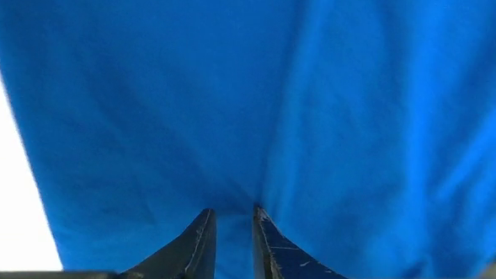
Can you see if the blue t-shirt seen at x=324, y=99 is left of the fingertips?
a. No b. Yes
a
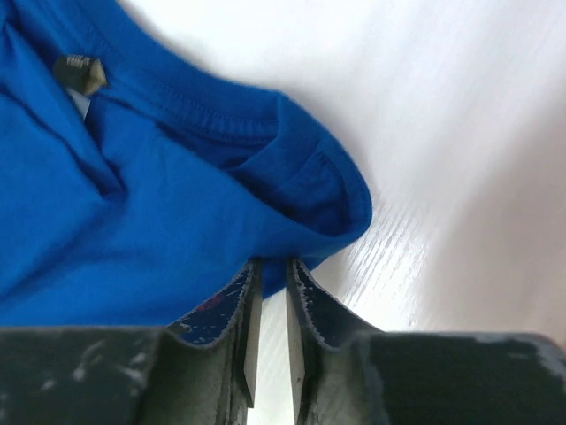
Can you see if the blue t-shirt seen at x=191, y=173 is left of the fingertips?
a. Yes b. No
a
